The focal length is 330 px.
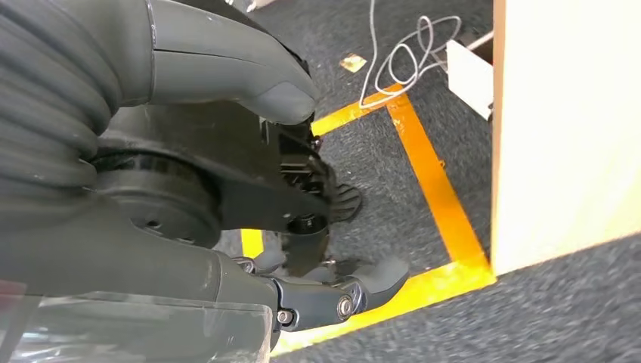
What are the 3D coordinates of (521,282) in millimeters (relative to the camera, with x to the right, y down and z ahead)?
(353, 170, 565)

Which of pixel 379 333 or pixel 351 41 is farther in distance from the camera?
pixel 351 41

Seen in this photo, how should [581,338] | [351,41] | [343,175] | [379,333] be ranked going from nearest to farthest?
[581,338]
[379,333]
[343,175]
[351,41]

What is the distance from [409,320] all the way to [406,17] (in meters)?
0.833

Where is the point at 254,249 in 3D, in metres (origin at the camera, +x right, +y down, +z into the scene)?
(-0.169, 0.165, 0.843)

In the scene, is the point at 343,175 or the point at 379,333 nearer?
the point at 379,333

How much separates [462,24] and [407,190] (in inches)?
19.23

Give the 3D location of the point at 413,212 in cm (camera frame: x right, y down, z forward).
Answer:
(20.6, 6.0, 71.1)

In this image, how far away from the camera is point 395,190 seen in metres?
0.756

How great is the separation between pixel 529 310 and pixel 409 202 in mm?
296

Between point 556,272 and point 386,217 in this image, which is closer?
point 556,272

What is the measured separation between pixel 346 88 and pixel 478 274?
602 millimetres

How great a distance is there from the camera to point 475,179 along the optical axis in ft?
2.260

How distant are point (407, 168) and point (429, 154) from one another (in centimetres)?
6.0

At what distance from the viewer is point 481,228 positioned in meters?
0.639

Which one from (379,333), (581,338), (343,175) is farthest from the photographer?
(343,175)

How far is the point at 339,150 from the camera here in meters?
0.877

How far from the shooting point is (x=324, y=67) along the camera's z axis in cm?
102.3

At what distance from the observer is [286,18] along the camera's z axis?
1.243m

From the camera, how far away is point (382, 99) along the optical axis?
0.878m

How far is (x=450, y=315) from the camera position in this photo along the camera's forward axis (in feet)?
1.929

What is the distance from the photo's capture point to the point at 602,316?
0.493m

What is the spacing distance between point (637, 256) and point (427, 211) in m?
0.335
